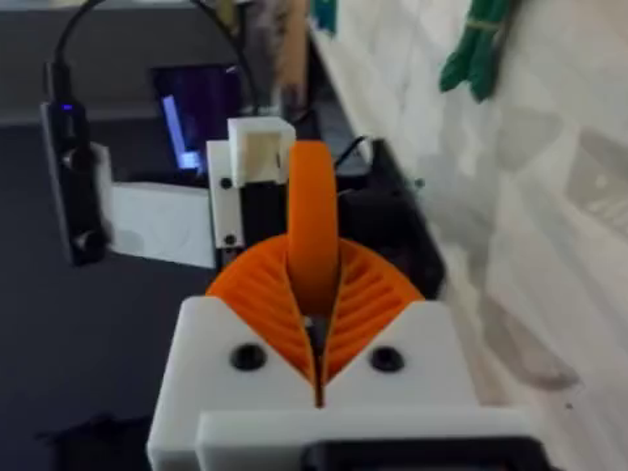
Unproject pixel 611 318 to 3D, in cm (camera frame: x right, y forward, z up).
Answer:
(14.9, 24.3, -4.2)

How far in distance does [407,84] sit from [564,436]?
0.330 meters

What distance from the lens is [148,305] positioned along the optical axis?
2.075 metres

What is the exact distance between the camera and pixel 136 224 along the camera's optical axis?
1.200ft

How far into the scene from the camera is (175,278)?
215.6 cm

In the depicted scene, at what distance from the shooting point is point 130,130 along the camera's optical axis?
2543 mm

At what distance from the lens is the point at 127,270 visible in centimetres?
210.5

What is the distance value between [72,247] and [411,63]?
341 millimetres

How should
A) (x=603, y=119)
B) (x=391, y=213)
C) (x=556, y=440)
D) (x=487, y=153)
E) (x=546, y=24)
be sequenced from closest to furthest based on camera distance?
(x=603, y=119), (x=546, y=24), (x=556, y=440), (x=487, y=153), (x=391, y=213)

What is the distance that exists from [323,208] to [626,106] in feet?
0.504

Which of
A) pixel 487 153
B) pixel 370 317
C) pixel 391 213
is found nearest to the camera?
pixel 370 317

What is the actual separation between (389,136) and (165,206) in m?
0.288

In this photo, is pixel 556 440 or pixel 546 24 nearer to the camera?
pixel 546 24

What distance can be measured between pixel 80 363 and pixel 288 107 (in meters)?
1.383

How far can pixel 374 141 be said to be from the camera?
573mm

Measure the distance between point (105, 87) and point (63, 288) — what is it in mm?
1413

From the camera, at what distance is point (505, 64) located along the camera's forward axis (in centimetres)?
30.8

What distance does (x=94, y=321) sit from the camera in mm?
1985

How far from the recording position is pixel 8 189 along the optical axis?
2.113 metres

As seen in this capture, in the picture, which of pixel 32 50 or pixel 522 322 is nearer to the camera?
pixel 522 322

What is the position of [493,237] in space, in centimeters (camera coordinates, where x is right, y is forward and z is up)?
(12.9, 34.6, -0.1)

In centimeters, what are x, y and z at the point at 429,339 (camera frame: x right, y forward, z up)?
(3.4, 14.4, -3.1)

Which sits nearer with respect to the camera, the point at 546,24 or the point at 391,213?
the point at 546,24
